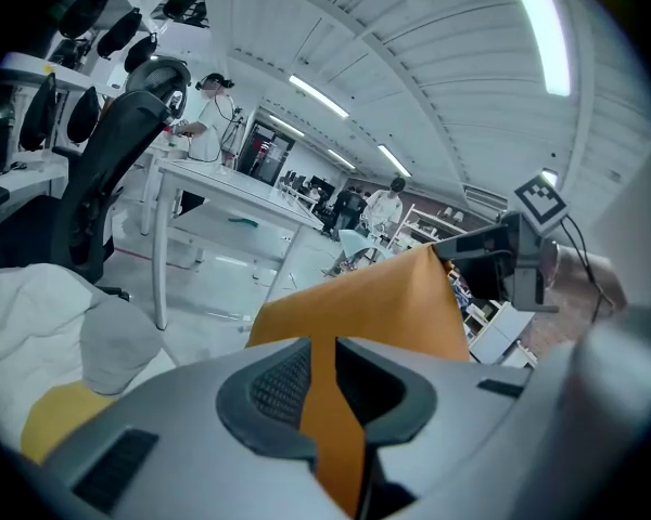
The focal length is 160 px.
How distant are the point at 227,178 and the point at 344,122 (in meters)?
3.835

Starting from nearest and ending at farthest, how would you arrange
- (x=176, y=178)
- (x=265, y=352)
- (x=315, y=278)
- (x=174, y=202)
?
(x=265, y=352), (x=176, y=178), (x=174, y=202), (x=315, y=278)

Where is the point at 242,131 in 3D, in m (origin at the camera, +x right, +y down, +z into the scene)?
(-0.754, -1.180, 1.165)

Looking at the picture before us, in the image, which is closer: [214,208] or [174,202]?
[174,202]

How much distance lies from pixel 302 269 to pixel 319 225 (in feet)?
4.988

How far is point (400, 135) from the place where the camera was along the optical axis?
2707 millimetres

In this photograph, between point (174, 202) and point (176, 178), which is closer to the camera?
point (176, 178)

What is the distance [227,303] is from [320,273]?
1.369m

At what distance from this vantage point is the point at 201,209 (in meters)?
0.669

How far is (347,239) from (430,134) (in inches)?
100.95

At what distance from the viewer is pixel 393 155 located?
3052 mm

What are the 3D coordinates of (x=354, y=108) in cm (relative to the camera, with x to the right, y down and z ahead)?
(59.7, -304.2, 256.5)

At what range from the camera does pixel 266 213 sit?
515mm

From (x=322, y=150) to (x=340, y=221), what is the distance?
2790 mm

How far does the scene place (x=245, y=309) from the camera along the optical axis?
1.051m

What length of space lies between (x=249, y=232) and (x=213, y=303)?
1.935 feet

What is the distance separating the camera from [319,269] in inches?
92.37

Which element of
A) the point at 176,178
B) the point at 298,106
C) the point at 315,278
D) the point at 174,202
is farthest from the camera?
the point at 298,106

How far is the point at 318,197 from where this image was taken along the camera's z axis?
14.653 ft

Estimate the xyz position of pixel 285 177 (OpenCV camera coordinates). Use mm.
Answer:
(-1279, -2705, 4897)

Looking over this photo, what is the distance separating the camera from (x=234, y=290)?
3.733 feet

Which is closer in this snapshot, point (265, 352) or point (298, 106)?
point (265, 352)

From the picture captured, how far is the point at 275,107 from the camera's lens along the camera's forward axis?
3523 mm
